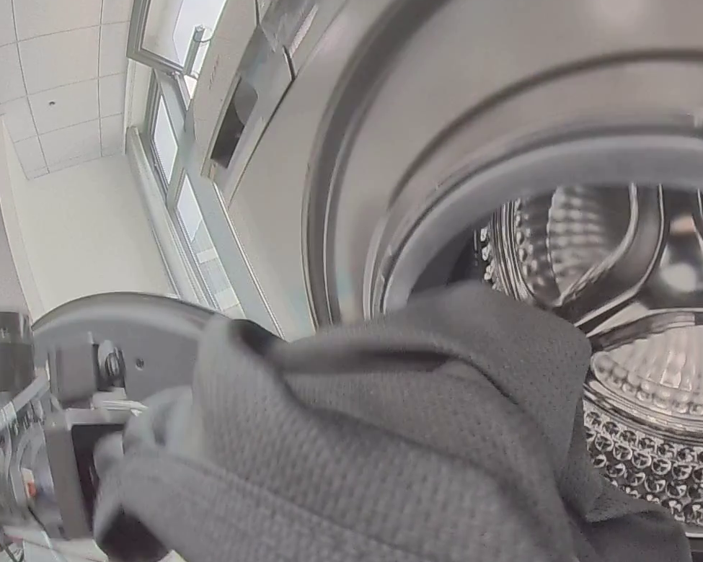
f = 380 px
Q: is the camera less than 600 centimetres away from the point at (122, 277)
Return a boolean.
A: True
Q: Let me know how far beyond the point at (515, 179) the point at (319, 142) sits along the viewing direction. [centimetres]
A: 8.2 centimetres.
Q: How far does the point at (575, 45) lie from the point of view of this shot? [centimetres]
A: 8.9 centimetres.
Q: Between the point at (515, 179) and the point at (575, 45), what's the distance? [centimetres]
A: 5.0 centimetres.
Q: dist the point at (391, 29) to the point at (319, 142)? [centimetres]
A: 7.7 centimetres.
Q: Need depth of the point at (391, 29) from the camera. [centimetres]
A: 13.6 centimetres.
